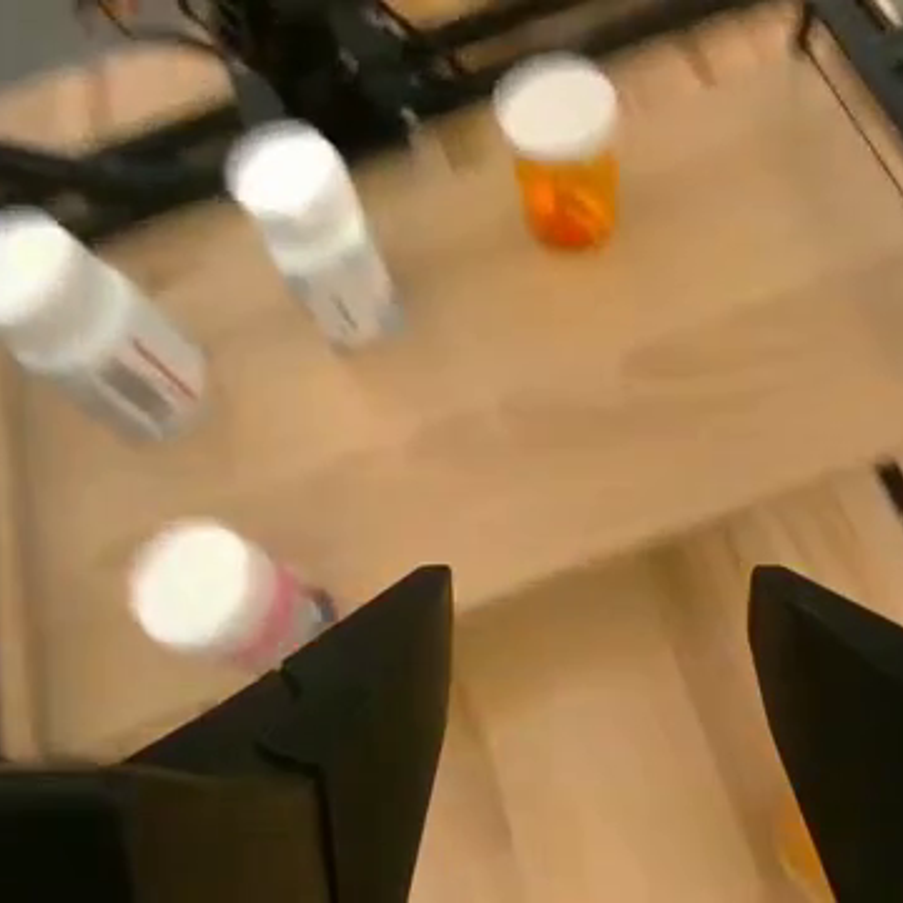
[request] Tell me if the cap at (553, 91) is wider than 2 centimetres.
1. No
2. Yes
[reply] 2.
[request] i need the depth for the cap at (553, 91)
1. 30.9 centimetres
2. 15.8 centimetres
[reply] 1.
